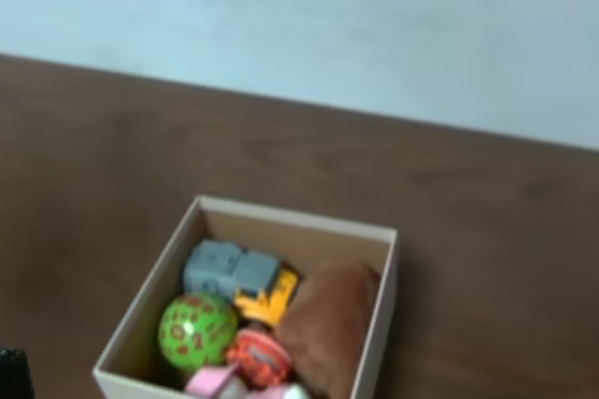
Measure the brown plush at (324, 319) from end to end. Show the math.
True size ≈ 10.2 cm
Edge pixels: (307, 385), (340, 262)
Apparent size = sqrt((340 - 307)^2 + (385 - 262)^2) = 127 px
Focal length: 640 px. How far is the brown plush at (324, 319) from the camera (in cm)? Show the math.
Depth = focal length * true size / apparent size = 640 * 10.2 / 127 = 51.4 cm
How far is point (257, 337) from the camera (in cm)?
50.8
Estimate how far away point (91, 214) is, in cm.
72.0
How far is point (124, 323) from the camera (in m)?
0.482
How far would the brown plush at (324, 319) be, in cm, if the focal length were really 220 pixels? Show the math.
Depth = focal length * true size / apparent size = 220 * 10.2 / 127 = 17.7 cm
